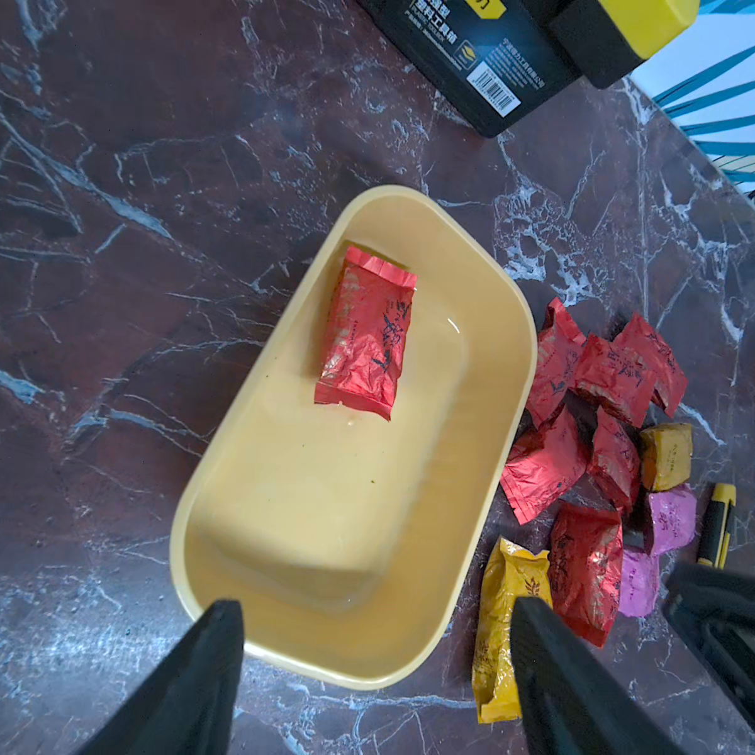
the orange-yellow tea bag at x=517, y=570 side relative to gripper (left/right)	right
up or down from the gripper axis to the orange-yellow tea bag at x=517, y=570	down
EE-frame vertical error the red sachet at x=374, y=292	up: 1.0 cm
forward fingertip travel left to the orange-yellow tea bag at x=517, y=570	16.7 cm
